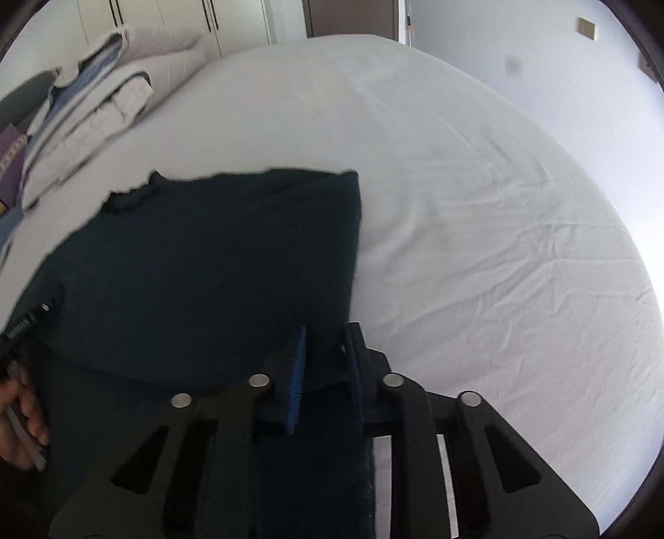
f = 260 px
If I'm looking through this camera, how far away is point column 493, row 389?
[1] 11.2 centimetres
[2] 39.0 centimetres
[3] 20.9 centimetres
1
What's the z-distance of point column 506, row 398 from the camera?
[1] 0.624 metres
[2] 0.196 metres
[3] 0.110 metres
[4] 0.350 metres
3
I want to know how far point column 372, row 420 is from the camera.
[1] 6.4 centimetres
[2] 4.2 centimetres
1
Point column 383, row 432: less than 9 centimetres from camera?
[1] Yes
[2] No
1
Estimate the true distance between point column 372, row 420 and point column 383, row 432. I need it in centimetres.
0.6 centimetres
